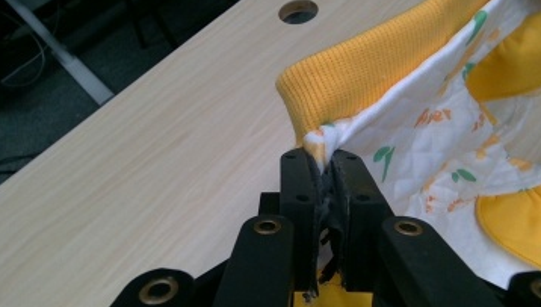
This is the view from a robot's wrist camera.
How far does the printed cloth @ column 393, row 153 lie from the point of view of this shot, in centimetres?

approximately 14.1 centimetres

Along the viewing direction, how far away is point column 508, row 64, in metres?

approximately 0.146 metres

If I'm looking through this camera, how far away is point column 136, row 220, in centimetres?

approximately 29.8 centimetres

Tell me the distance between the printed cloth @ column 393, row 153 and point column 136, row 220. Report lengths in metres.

approximately 0.241 metres

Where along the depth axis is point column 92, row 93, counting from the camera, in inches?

approximately 55.5 inches

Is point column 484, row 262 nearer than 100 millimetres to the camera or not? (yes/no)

no

